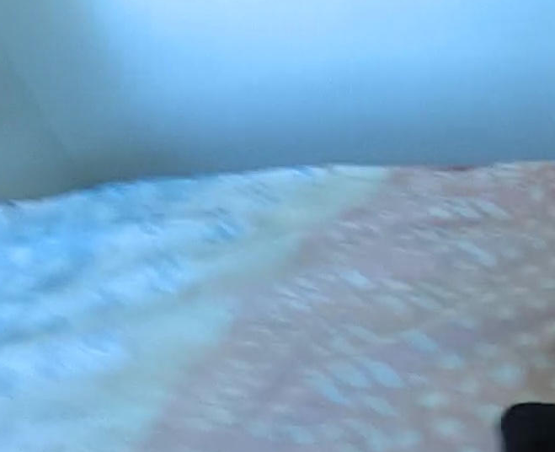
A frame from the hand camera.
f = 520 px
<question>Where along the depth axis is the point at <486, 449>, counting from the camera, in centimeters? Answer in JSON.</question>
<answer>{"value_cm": 19.8}</answer>
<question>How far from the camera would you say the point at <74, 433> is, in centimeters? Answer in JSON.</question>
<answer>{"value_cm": 29.0}</answer>
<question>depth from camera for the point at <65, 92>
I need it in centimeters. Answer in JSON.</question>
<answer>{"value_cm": 177.1}</answer>
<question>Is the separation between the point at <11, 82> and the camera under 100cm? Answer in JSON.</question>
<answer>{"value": false}</answer>
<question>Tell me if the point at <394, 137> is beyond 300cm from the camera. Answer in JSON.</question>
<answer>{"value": false}</answer>
